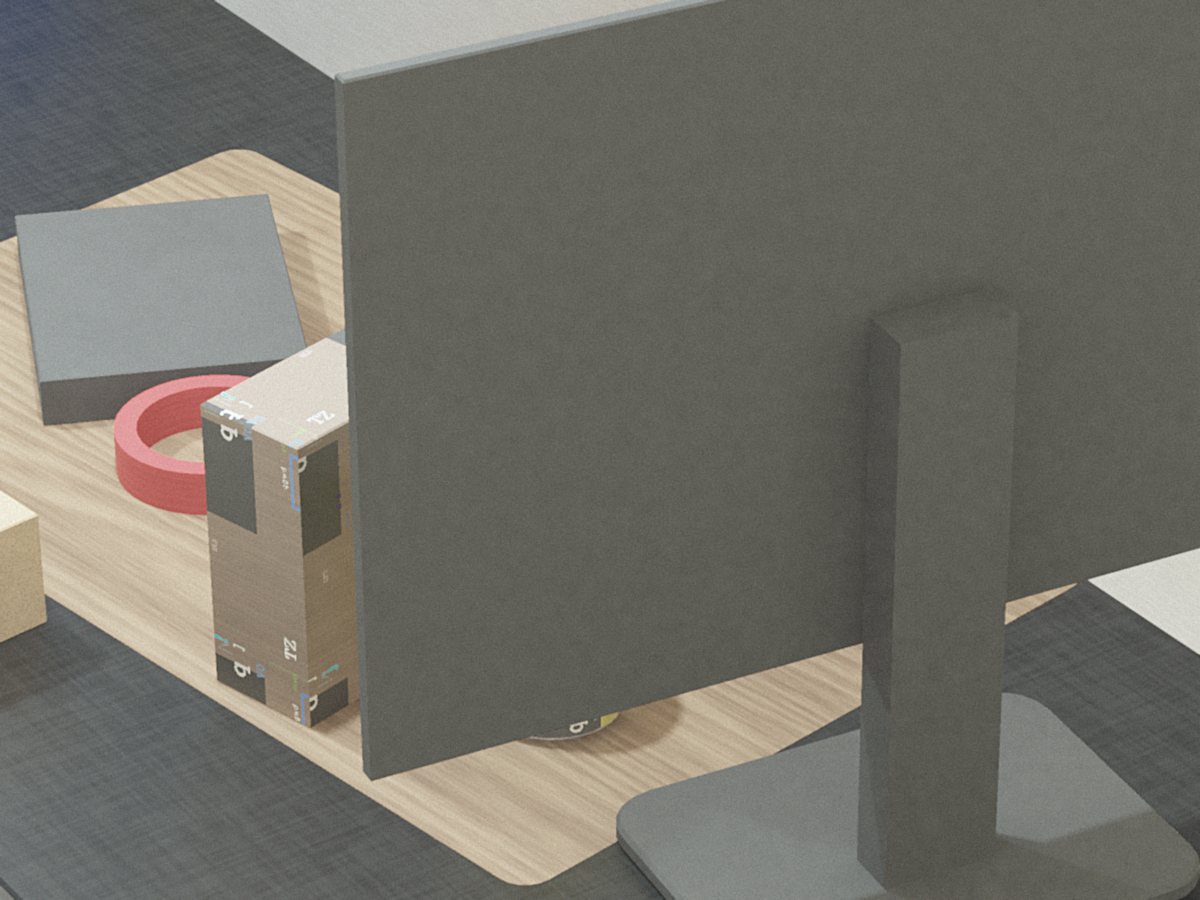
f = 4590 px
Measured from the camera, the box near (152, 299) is 2.41m away.
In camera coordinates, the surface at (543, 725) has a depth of 1.89m.
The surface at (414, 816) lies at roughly 2.05m from the camera.
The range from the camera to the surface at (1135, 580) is 3.49m.
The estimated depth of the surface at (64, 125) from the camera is 2.65m.
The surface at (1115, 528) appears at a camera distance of 1.99m.
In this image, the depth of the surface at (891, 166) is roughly 1.84m.
